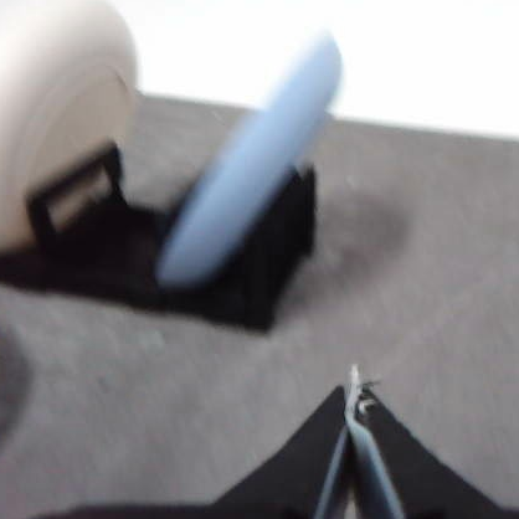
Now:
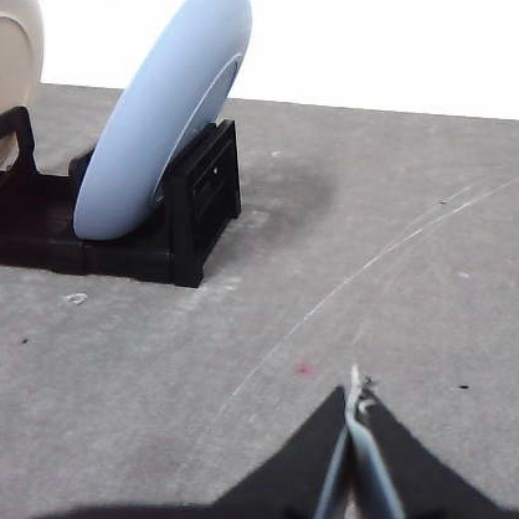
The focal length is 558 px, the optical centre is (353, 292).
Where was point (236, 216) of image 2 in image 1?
[309, 254]
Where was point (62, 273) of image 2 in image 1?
[142, 309]
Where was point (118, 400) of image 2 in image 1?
[186, 456]
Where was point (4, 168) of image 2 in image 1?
[92, 195]
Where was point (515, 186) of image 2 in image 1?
out of view
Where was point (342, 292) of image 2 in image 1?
[410, 347]
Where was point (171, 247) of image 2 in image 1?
[245, 293]
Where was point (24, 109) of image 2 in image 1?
[114, 147]
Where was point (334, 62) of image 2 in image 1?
[416, 85]
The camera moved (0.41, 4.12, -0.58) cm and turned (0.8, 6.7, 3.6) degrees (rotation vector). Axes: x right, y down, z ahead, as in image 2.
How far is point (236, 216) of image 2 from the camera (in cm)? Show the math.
Match in image 1: (309, 254)
Lens distortion: small
Without the rotation = (309, 254) rotated by (-0.8, -6.7, -3.6) degrees = (240, 266)
Shift in y = 266 - 216 = 50 px
Pixels from centre = 266 - 292 = -26 px
Depth = (focal length × move down - pixels from centre × move ahead) / shift = (558 × 4.12 - (-26) × (-0.58)) / 50 = (2298.96 - 15.08) / 50 = 2283.88 / 50 = 45.7 cm
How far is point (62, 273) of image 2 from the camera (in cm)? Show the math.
Match in image 1: (142, 309)
Lens distortion: small
Without the rotation = (142, 309) rotated by (-0.8, -6.7, -3.6) degrees = (65, 334)
Shift in y = 334 - 273 = 61 px
Pixels from centre = 334 - 292 = 42 px
Depth = (focal length × move down - pixels from centre × move ahead) / shift = (558 × 4.12 - 42 × (-0.58)) / 61 = (2298.96 - (-24.36)) / 61 = 2323.32 / 61 = 38.1 cm
